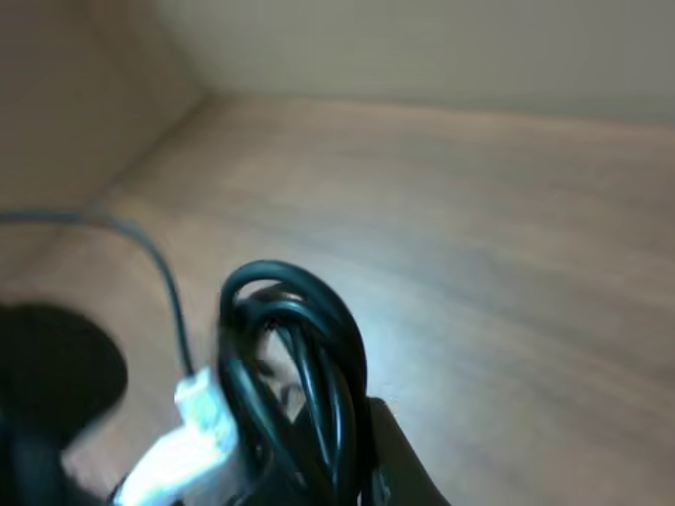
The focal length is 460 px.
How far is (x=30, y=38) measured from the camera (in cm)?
72.7

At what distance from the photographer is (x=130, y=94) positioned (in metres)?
0.848

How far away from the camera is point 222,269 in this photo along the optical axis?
538 millimetres

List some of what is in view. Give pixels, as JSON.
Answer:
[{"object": "looped black cables", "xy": [305, 368]}, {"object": "white plug", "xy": [193, 419]}]

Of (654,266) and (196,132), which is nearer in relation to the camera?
(654,266)

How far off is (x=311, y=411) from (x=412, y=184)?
423 mm

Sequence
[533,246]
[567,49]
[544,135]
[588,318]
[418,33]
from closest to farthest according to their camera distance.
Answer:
[588,318], [533,246], [567,49], [544,135], [418,33]

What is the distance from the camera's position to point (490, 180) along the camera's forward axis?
1.446ft

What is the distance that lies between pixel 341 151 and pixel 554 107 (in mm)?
255

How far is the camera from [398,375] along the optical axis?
13.82 inches

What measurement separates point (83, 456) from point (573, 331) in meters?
0.453

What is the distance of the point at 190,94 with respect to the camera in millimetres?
919

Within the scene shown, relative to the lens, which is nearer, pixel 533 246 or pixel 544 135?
pixel 533 246

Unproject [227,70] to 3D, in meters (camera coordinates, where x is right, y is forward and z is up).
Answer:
(-0.201, 0.835, 0.333)

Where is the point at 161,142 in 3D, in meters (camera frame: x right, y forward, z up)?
(-0.341, 0.890, 0.214)

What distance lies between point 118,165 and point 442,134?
25.00 inches

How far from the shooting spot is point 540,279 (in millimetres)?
350

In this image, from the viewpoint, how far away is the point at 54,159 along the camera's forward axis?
0.792 m
